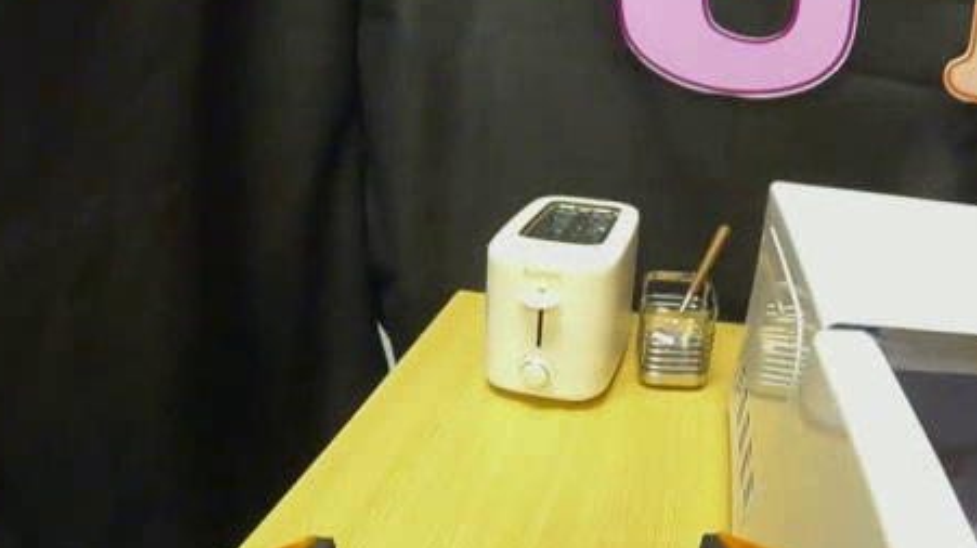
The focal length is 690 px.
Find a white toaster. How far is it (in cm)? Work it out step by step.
Location: (568, 243)
Opposite edges: (485, 293), (632, 301)
Size in the image = sqrt((632 - 485)^2 + (301 - 293)^2) = 147 px
Real size: about 13.1 cm
Depth = focal length * real size / size in the image = 690 * 13.1 / 147 = 61.5 cm
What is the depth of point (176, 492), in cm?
59.7
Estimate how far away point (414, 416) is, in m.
0.58
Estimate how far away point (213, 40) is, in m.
0.60
